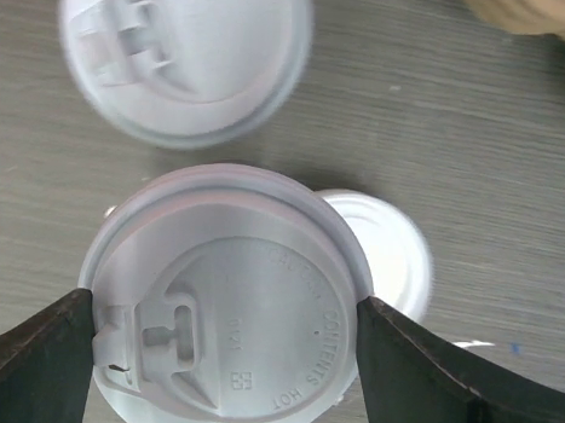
As far as I can tell, point (121, 276) is 137 millimeters from the camera.
Between point (535, 111) and point (465, 359), the one more in the foreground is point (465, 359).
Point (260, 67) appears at a camera distance of 186 millimeters.
How much farther point (401, 247) is than point (190, 299) from the camera: 135 millimeters.
